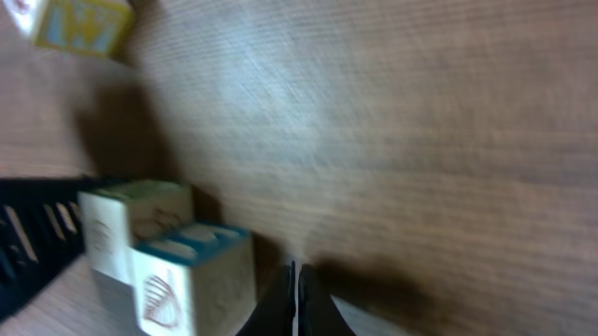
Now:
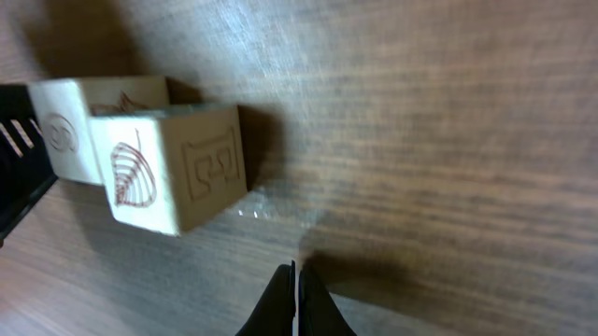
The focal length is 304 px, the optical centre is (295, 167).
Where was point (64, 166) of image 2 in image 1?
[99, 261]
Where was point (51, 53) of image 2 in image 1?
[95, 138]
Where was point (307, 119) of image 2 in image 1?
[309, 246]
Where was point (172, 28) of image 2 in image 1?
[201, 147]
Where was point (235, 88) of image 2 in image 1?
[250, 206]
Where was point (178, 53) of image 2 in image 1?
[205, 167]
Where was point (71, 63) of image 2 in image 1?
[110, 150]
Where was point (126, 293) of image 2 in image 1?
out of view
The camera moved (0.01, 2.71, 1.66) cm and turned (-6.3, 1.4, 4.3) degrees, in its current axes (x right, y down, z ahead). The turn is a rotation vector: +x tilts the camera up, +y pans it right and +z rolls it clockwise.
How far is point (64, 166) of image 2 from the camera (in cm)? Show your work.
In image 1: (99, 261)
Lens distortion: small
With the camera's turn undone = (99, 261) rotated by (6.3, -1.4, -4.3) degrees = (101, 241)
Shift in y = 241 - 166 = 75 px
Pixels from centre = 241 - 167 = 74 px
Depth = (focal length · move down - pixels from centre · move ahead) / shift = (304 · 2.71 - 74 · 1.66) / 75 = (823.84 - 122.84) / 75 = 701 / 75 = 9.3 cm
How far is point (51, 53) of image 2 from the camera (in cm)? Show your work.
In image 1: (95, 138)
Lens distortion: small
With the camera's turn undone = (95, 138) rotated by (6.3, -1.4, -4.3) degrees = (78, 119)
Shift in y = 119 - 53 = 66 px
Pixels from centre = 119 - 167 = -48 px
Depth = (focal length · move down - pixels from centre · move ahead) / shift = (304 · 2.71 - (-48) · 1.66) / 66 = (823.84 - (-79.68)) / 66 = 903.52 / 66 = 13.7 cm
